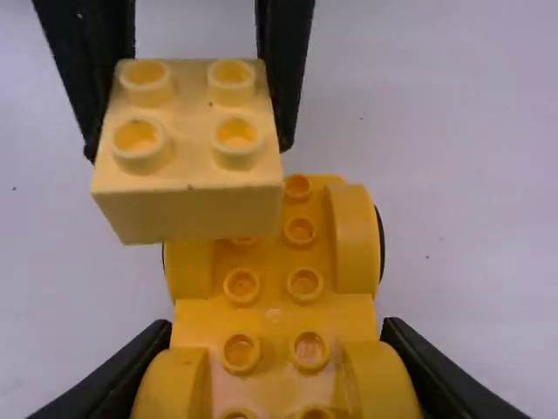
Input: Are my fingertips within 3 centimetres of the block at (x=188, y=169)? Write 1 for yes and 0 for no.
Output: 0
